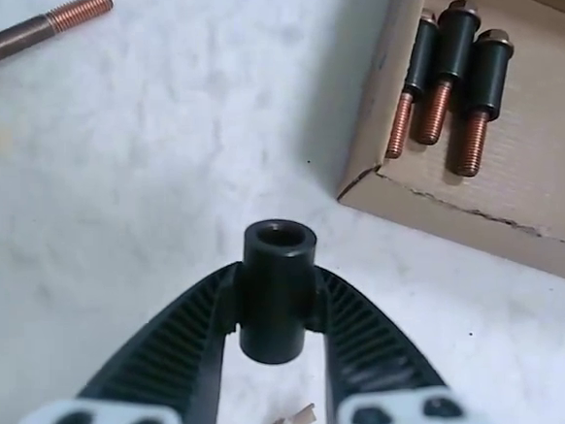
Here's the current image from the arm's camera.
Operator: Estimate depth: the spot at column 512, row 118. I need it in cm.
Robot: I'd estimate 22.3 cm.
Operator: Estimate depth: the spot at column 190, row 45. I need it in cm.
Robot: I'd estimate 21.2 cm.
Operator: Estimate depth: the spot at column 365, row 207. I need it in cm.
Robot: I'd estimate 19.3 cm.
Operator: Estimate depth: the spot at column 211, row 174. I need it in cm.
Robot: I'd estimate 19.7 cm.
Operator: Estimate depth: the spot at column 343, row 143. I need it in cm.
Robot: I'd estimate 20.8 cm.
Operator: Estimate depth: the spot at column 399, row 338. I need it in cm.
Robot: I'd estimate 9.7 cm.
